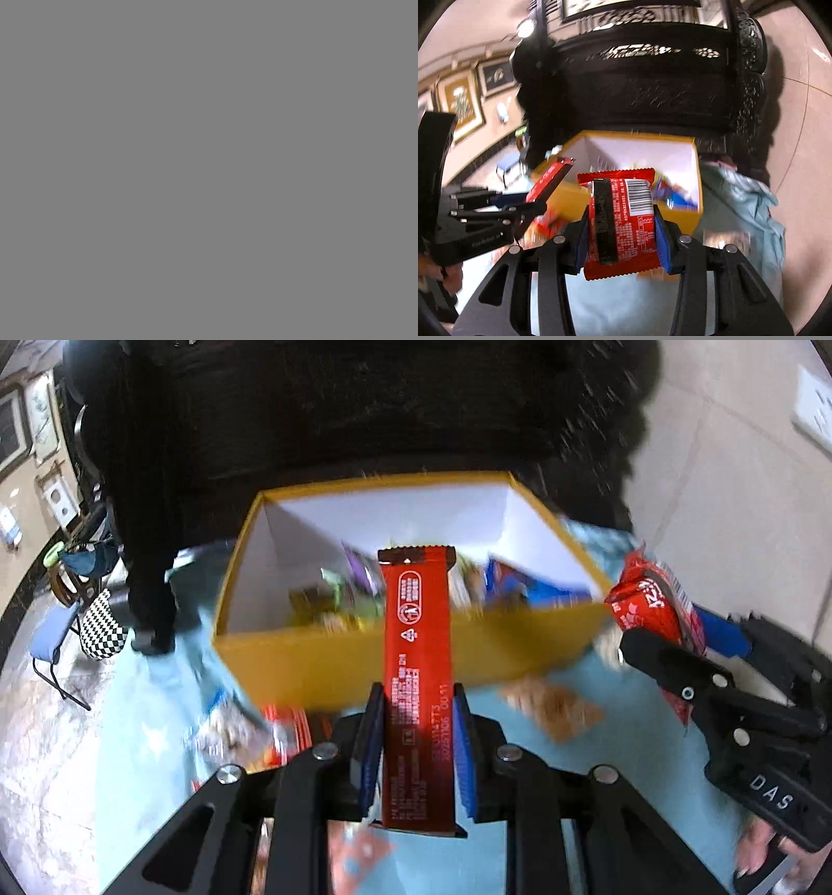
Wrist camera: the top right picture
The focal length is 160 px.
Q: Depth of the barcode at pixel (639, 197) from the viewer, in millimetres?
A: approximately 108 millimetres
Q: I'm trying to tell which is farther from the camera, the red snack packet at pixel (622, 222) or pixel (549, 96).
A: pixel (549, 96)
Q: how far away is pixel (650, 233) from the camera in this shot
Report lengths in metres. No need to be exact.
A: approximately 0.10 metres
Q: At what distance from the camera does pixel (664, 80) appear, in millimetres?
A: approximately 387 millimetres
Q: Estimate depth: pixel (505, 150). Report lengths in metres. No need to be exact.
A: approximately 2.63 metres
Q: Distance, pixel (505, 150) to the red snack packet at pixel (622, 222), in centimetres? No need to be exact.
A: approximately 355 centimetres
